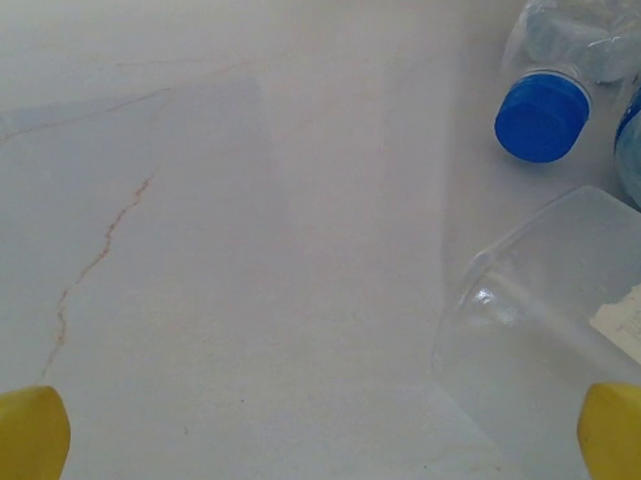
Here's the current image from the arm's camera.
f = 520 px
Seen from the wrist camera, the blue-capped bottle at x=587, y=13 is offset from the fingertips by 10.2 centimetres to the right.
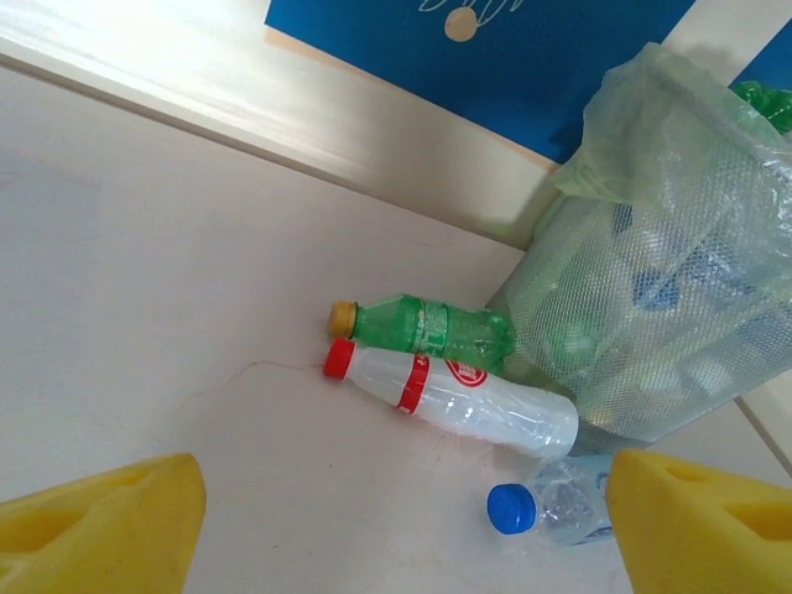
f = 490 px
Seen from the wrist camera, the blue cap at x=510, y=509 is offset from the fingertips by 7.4 centimetres to the right.
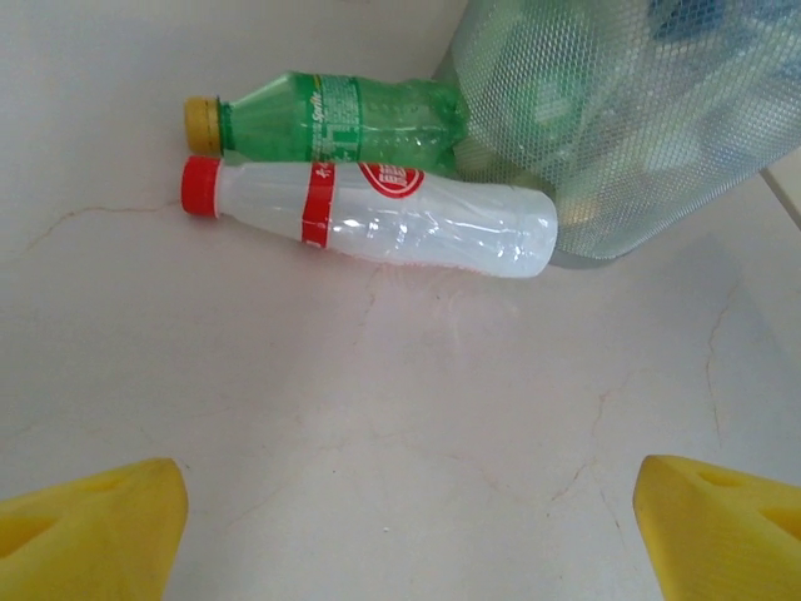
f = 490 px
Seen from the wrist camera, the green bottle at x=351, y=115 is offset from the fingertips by 3.1 centimetres to the left.
